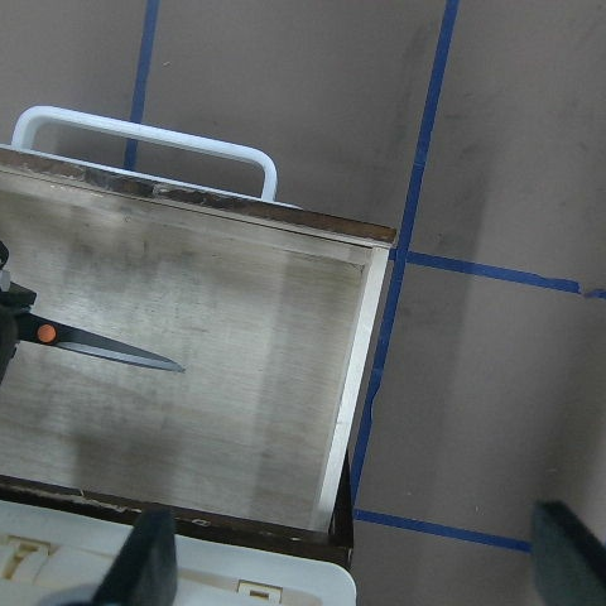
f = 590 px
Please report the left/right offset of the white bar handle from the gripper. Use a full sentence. The horizontal offset in the image from the tool tip to the white bar handle is 18.0 cm to the left.
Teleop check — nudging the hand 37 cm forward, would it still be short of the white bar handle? Nope
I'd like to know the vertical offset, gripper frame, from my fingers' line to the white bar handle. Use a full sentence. The vertical component of the white bar handle's offset from the gripper axis, in the wrist image, is 15.2 cm up.
